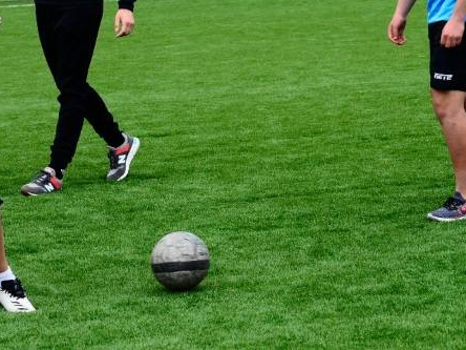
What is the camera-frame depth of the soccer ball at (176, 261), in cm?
569.5
